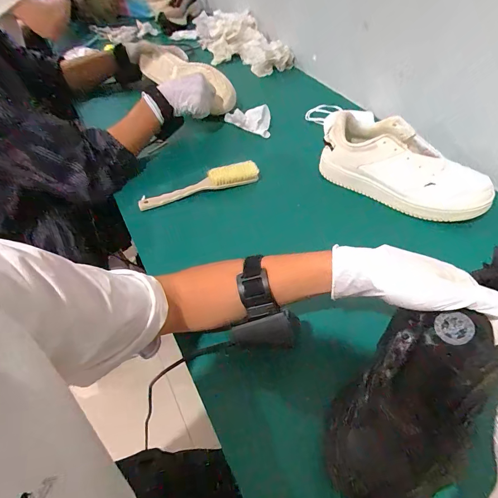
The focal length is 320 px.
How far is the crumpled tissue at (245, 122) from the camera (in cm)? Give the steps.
Opposite edges: (224, 119), (270, 119)
Real size parallel to the image plane ≈ 10.5 cm
Size in the image = 270 - 224 = 46 px
Distance from the camera = focal length * real size / size in the image = 320 * 10.5 / 46 = 73.0 cm
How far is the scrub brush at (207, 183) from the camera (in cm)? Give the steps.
Opposite edges: (139, 200), (259, 169)
Real size parallel to the image plane ≈ 22.8 cm
Size in the image = sqrt((259 - 139)^2 + (200 - 169)^2) = 124 px
Distance from the camera = focal length * real size / size in the image = 320 * 22.8 / 124 = 58.8 cm
